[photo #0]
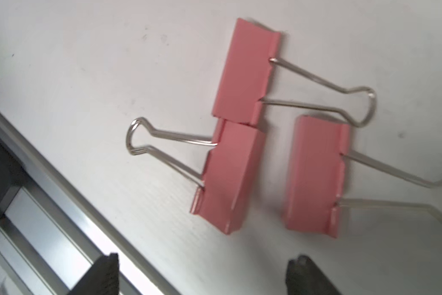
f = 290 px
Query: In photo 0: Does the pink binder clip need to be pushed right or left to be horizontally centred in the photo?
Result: left
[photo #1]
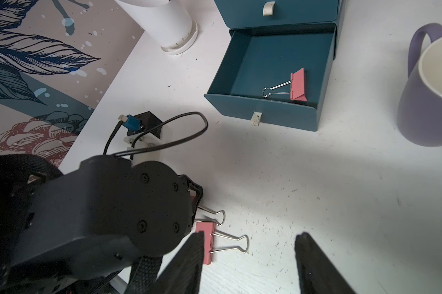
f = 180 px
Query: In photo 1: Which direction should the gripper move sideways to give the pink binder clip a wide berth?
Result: left
